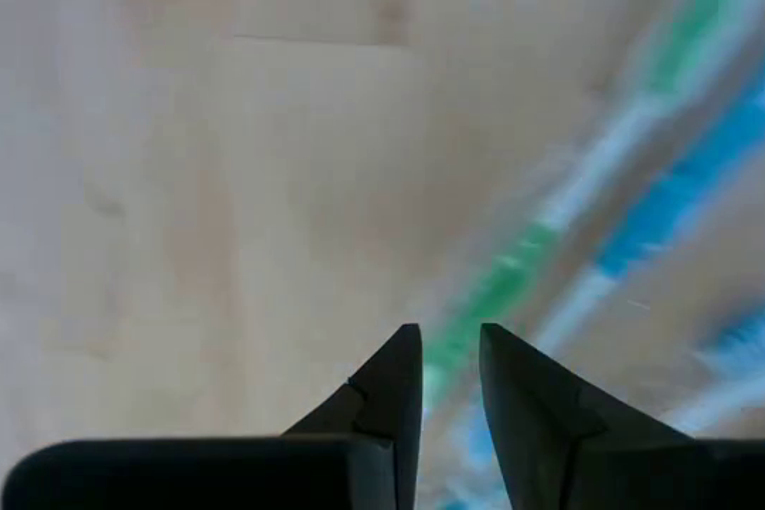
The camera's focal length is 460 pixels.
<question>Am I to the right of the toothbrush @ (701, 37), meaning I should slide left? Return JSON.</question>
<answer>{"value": false}</answer>
